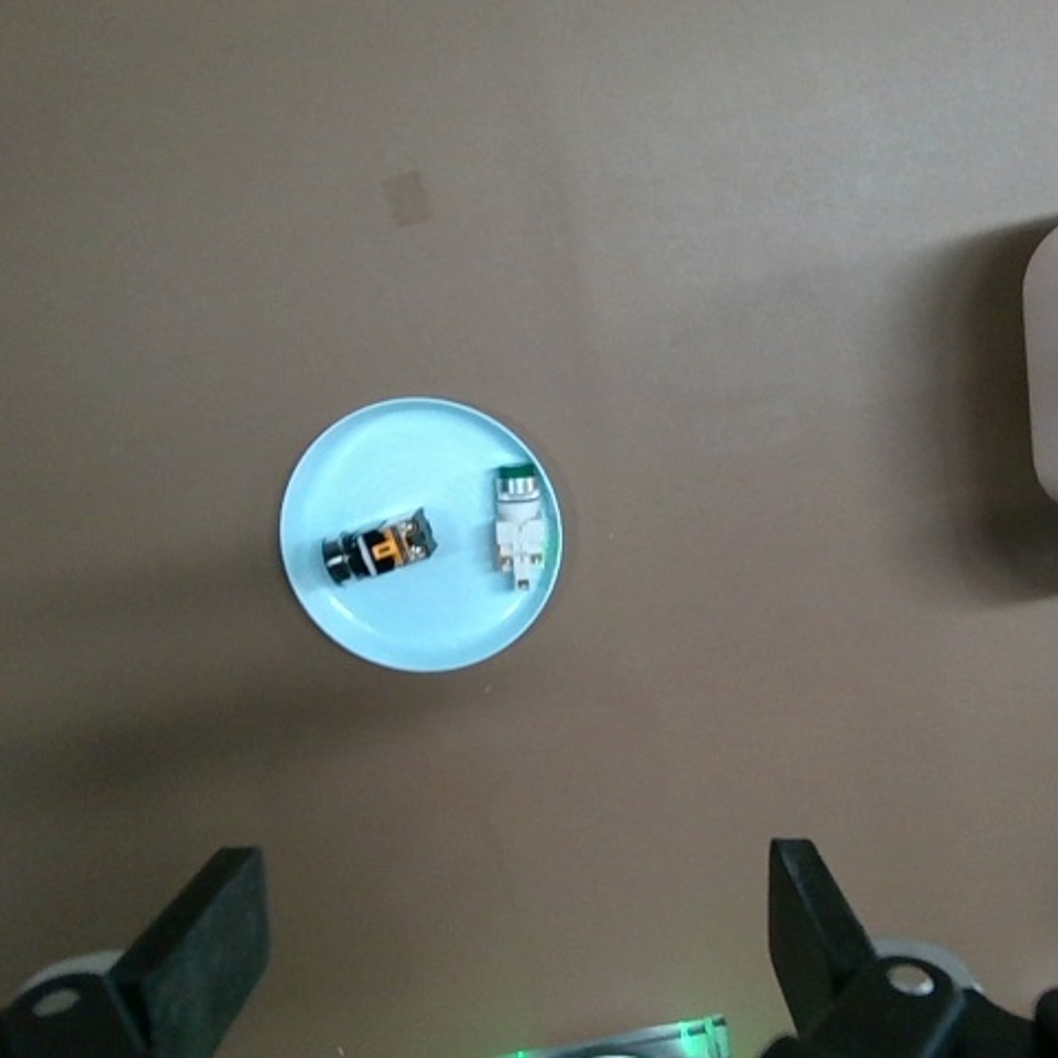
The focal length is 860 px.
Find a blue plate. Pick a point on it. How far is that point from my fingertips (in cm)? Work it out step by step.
Where the fingertips would meet: pixel (524, 860), depth ≈ 16.4 cm
Blue plate: pixel (446, 611), depth ≈ 58.9 cm
Forward = object depth - fingertip depth = 58.9 - 16.4 = 42.5 cm
Right of the fingertips ≈ -8.0 cm
Down from the fingertips ≈ -1.1 cm
Total distance = √(forward² + right² + down²) = √(42.5² + (-8.0)² + (-1.1)²) = 43.3 cm
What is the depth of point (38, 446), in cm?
55.8
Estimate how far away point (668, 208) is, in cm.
54.0
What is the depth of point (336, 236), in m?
0.54
